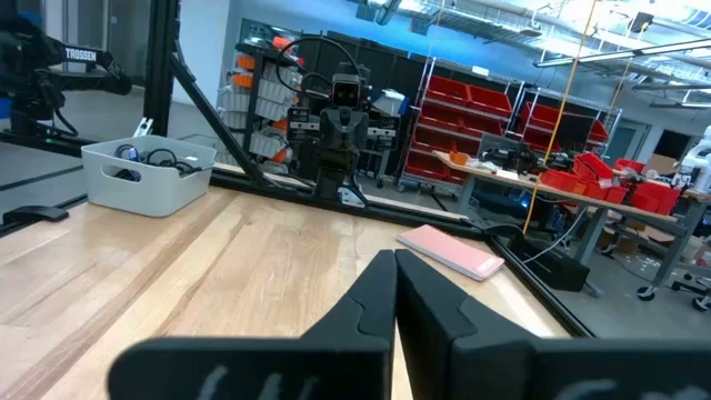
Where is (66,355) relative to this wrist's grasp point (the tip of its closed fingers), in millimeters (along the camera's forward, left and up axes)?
(170, 238, -102)

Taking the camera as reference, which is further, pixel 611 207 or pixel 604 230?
pixel 604 230

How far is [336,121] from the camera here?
1.817 ft

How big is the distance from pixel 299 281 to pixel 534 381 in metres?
0.45

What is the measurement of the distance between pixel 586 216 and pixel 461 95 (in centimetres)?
203.0

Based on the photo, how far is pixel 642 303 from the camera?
9.360 ft

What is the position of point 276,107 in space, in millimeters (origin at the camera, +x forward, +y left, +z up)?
(2685, 598, 703)

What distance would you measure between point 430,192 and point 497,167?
84.44 inches

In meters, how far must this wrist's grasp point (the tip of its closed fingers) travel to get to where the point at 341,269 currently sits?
0.42

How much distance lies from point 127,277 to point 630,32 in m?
5.67

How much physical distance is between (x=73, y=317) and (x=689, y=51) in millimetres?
6254

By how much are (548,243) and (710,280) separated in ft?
4.76

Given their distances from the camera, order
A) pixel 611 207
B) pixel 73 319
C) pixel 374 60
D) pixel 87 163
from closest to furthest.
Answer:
pixel 73 319 < pixel 87 163 < pixel 611 207 < pixel 374 60

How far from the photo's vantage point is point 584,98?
5015 millimetres

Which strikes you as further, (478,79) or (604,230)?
(478,79)

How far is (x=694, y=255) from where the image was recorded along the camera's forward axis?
3.03m

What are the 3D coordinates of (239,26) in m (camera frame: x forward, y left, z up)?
(4.866, 1.590, 2.387)

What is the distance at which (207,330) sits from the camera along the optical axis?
340 mm

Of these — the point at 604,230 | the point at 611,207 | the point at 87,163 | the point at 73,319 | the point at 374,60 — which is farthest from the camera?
the point at 374,60

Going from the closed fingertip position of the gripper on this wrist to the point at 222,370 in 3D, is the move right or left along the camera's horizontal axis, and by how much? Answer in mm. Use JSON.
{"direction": "left", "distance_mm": 24}

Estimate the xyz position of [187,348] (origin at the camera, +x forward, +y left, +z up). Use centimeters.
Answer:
(3.5, 1.7, -1.5)

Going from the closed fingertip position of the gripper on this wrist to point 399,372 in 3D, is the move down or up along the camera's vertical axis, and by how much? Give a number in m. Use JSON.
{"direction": "down", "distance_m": 0.148}

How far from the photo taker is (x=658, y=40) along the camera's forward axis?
4.31 m

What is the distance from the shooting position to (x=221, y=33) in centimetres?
484.0

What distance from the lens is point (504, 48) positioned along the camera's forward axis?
486.0 centimetres

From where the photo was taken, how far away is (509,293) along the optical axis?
0.57m

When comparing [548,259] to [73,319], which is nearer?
[73,319]
